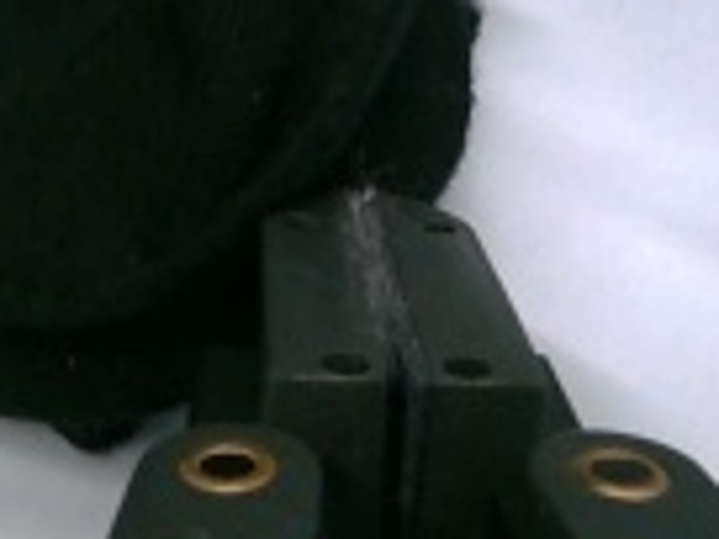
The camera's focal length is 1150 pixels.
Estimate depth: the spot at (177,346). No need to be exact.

around 10 centimetres

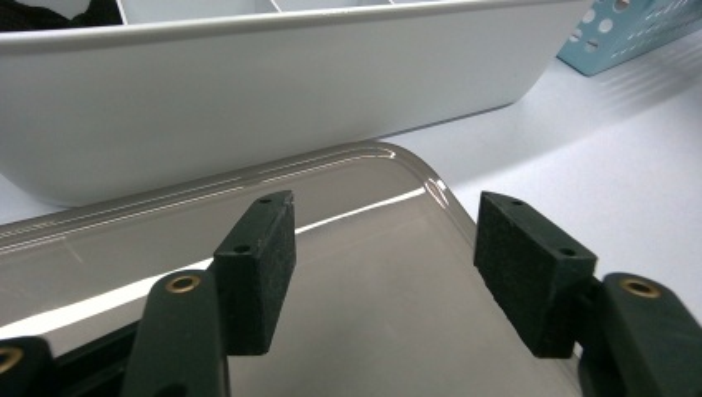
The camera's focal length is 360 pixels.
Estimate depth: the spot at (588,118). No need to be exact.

around 26 centimetres

